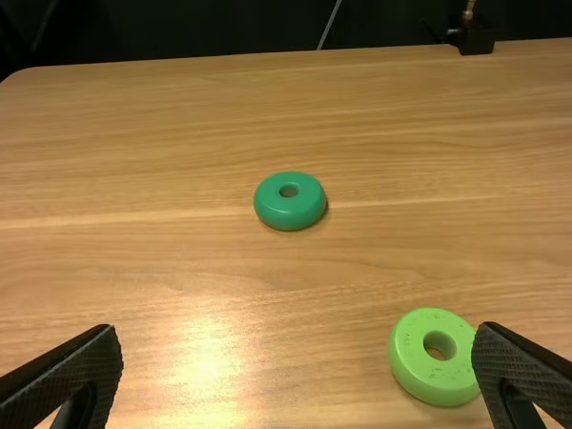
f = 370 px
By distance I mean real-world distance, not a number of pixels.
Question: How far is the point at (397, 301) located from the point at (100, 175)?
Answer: A string stretched from the point at (397, 301) to the point at (100, 175) would measure 292mm.

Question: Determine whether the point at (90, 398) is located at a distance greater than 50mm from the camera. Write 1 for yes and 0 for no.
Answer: 1

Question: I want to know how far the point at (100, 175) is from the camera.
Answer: The distance between the camera and the point at (100, 175) comes out to 359mm.

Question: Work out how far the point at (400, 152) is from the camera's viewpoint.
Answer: Judging by eye, the point at (400, 152) is 362mm from the camera.

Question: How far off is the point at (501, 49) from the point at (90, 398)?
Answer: As the crow flies, the point at (90, 398) to the point at (501, 49) is 653mm.

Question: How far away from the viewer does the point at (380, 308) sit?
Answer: In camera coordinates, the point at (380, 308) has a depth of 237mm.

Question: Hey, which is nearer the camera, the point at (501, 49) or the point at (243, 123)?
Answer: Of the two, the point at (501, 49) and the point at (243, 123), the one nearest the camera is the point at (243, 123).

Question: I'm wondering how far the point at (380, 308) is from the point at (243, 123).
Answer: The distance of the point at (243, 123) from the point at (380, 308) is about 265mm.

